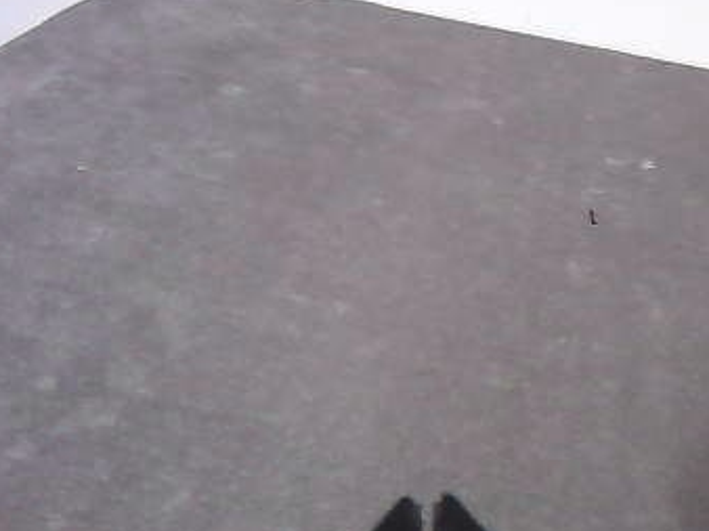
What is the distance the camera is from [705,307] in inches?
16.33

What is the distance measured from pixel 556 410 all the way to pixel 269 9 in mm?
455

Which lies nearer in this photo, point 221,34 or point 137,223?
point 137,223

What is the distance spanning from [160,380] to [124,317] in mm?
40

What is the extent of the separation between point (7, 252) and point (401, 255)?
6.35 inches

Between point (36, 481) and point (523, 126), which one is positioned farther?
point (523, 126)

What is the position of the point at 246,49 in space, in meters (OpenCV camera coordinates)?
(-0.069, -0.139, 0.627)

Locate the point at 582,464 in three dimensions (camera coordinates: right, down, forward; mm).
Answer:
(78, 68, 319)

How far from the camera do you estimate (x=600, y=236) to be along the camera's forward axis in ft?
1.511

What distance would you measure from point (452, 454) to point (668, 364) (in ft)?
0.369

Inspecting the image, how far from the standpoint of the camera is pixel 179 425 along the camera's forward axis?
0.317m

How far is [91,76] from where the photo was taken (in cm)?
55.6

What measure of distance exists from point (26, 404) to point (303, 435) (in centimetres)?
8.9

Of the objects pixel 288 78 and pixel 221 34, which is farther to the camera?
pixel 221 34

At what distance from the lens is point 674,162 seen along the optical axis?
550 millimetres

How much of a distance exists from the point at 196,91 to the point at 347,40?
0.150m

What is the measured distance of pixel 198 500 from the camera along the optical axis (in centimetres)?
29.0

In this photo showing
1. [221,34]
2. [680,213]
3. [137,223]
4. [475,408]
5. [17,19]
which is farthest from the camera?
[17,19]

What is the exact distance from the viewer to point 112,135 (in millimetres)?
496

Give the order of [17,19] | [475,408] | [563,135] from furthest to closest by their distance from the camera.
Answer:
[17,19] > [563,135] > [475,408]

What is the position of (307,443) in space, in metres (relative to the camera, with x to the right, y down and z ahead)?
(-0.015, 0.059, 0.315)

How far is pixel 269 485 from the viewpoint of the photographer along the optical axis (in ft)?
0.976

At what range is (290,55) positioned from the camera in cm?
62.8
